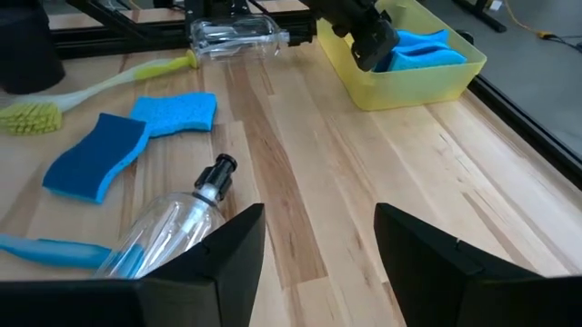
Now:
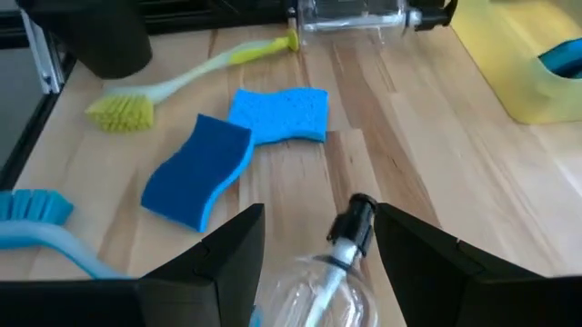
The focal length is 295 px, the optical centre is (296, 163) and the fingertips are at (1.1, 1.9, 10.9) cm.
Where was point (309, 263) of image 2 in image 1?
[178, 195]
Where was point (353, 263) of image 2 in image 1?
[214, 199]
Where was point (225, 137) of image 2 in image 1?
[122, 128]
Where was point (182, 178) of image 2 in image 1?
[82, 161]
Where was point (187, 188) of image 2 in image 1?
[86, 168]
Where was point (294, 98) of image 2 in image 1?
[187, 100]
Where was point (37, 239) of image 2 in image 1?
out of view
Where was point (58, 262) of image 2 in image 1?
out of view
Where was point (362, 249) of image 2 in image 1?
[220, 190]
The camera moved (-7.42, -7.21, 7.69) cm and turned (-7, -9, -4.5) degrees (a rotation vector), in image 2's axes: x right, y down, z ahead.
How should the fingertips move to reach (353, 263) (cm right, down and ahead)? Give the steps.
Match in image 1: (214, 199)
Lens distortion: small
With the camera's turn undone = (214, 199) rotated by (7, 9, 4.5) degrees = (261, 158)
Disparity in y = 158 - 263 = -105 px
Pixels from centre = 158 - 163 = -5 px
Depth = (focal length * move down - pixels from centre * move ahead) / disparity = (295 * (-7.21) - (-5) * 7.69) / (-105) = (-2126.95 - (-38.45)) / (-105) = -2088.5 / (-105) = 19.9 cm
Right of the camera = (x - centre x) * depth / focal length = (353 - 296) * 19.9 / 295 = 3.8 cm
Down from the camera = (y - centre y) * depth / focal length = (263 - 163) * 19.9 / 295 = 6.7 cm
Offset = (right, down, depth) - fingertips = (3.8, 6.7, 19.9) - (1.1, 1.9, 10.9) = (2.7, 4.8, 9.0) cm
Between the fingers? no
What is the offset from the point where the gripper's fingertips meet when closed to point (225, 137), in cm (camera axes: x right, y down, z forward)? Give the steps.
Match in image 1: (122, 128)
Lens distortion: small
With the camera's turn undone = (122, 128) rotated by (7, 9, 4.5) degrees = (181, 84)
Disparity in y = 84 - 137 = -53 px
Pixels from centre = 84 - 163 = -79 px
Depth = (focal length * move down - pixels from centre * move ahead) / disparity = (295 * (-7.21) - (-79) * 7.69) / (-53) = (-2126.95 - (-607.51)) / (-53) = -1519.44 / (-53) = 28.7 cm
Right of the camera = (x - centre x) * depth / focal length = (225 - 296) * 28.7 / 295 = -6.9 cm
Down from the camera = (y - centre y) * depth / focal length = (137 - 163) * 28.7 / 295 = -2.5 cm
Offset = (right, down, depth) - fingertips = (-6.9, -2.5, 28.7) - (1.1, 1.9, 10.9) = (-8.0, -4.4, 17.8) cm
Between the fingers? no
